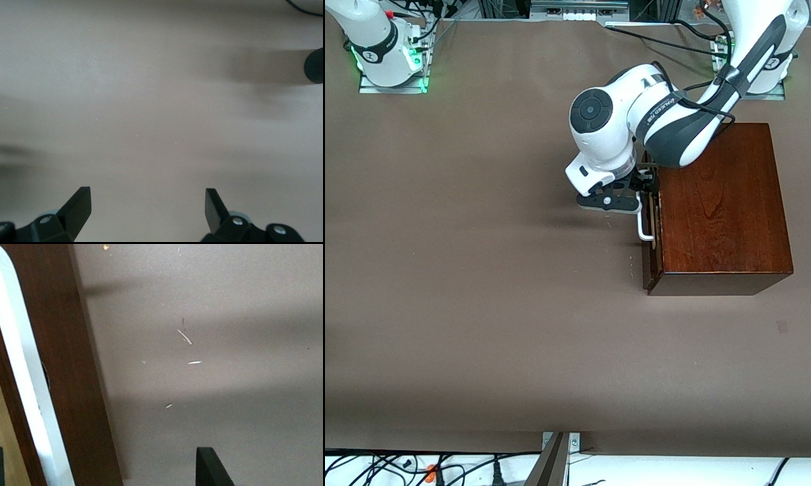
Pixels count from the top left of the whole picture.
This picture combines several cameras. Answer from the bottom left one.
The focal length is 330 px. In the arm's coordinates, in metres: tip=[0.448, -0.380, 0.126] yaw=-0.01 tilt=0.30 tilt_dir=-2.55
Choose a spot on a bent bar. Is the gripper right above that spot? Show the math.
Bent bar: pixel (18, 354)
Spot straight below the gripper: (147, 363)
Error right in the image ≈ -0.028 m
Error up in the image ≈ 0.059 m
Image right, in the arm's axes = (cos(yaw), sin(yaw)) = (cos(-0.01), sin(-0.01)) = (1.000, -0.010)
Image up, in the arm's axes = (-sin(yaw), cos(yaw)) = (0.010, 1.000)
Move = error right × image right + error up × image up = -0.028 × (1.000, -0.010) + 0.059 × (0.010, 1.000) = (-0.027, 0.059) m
Goal = tip + move = (0.448, -0.380) + (-0.027, 0.059) = (0.421, -0.321) m
Distance to move = √((-0.027)² + 0.059²) = 0.065 m
Lined up (within 0.02 m)? 0.065 ≥ 0.02, so no
